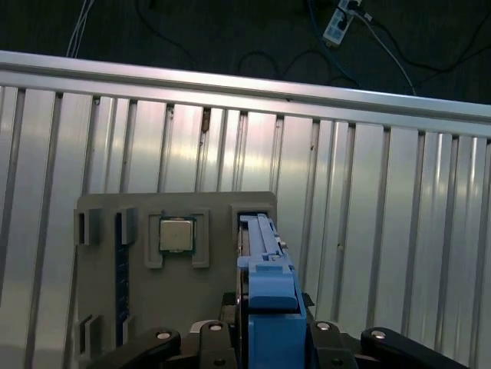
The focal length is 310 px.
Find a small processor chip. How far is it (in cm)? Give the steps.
Pixel: (176, 234)
Edge pixels: (177, 217), (177, 252)
Apparent size = 252 - 217 = 35 px
Physical size: about 3.4 cm
Distance = focal length * physical size / apparent size = 310 * 3.4 / 35 = 30.1 cm
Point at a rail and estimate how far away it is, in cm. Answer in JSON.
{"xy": [230, 81], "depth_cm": 32.9}
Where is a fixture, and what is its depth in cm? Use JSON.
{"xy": [215, 211], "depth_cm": 31.8}
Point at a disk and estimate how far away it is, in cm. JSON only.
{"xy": [266, 292], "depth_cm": 12.2}
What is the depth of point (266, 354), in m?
0.116
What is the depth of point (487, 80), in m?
1.232
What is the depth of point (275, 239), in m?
0.193
